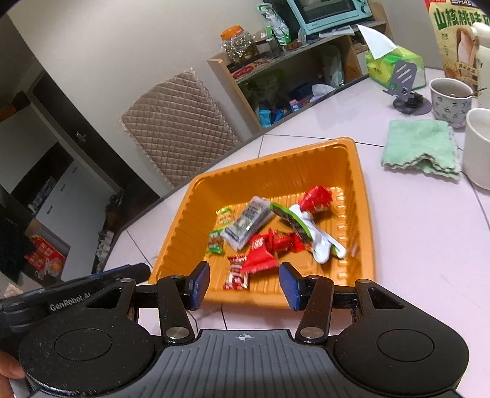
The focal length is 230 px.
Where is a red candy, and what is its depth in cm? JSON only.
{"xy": [317, 199], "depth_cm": 27.4}
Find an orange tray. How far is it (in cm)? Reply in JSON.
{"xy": [279, 177], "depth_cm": 33.9}
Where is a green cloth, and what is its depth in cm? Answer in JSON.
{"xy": [424, 145], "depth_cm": 24.4}
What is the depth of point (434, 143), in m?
0.238
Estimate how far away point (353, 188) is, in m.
0.232
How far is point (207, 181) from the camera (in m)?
0.392
